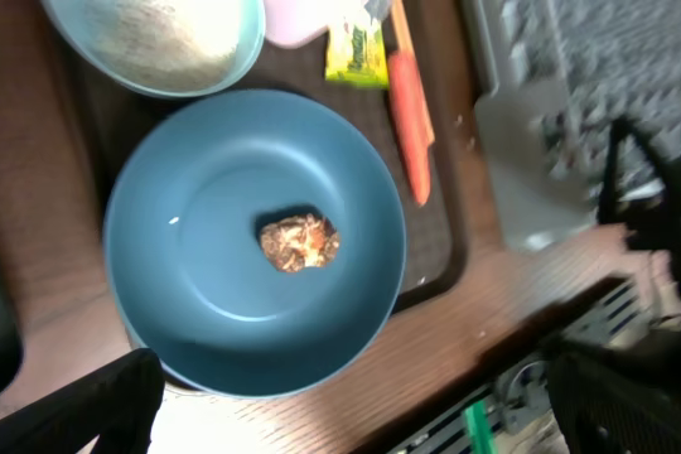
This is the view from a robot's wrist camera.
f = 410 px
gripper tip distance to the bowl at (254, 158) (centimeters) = 24
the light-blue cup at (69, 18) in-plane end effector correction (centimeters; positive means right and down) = -18, -8
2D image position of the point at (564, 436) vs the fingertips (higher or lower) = lower
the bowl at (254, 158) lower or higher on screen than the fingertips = higher
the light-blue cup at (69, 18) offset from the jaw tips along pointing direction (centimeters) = 21
